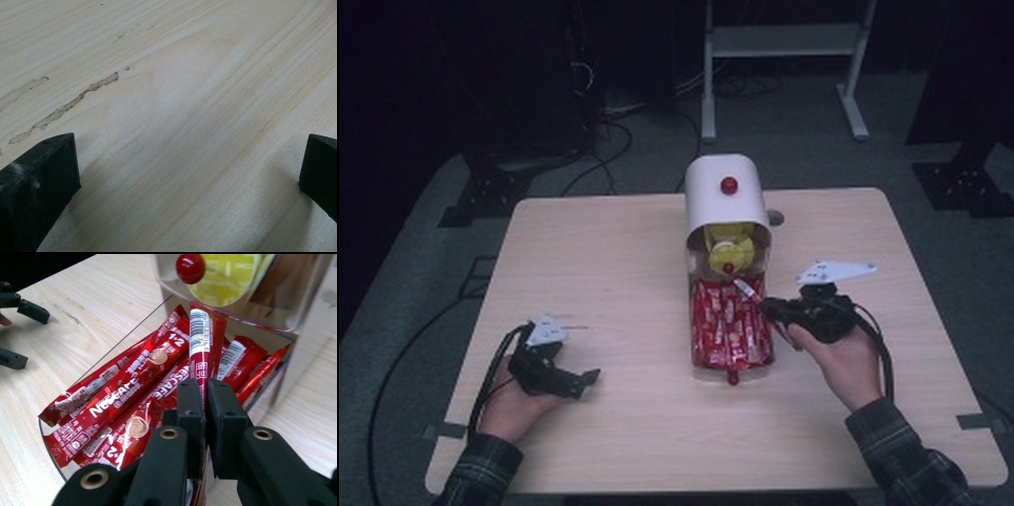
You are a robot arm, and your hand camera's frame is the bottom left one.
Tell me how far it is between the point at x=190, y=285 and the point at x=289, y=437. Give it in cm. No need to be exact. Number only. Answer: 15
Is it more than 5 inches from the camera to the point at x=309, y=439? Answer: yes
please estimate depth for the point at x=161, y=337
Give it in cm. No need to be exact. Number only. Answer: 19
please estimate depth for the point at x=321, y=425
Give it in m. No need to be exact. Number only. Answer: 0.20
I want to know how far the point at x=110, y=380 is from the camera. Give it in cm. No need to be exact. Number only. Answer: 19
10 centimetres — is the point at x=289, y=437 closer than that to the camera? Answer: no
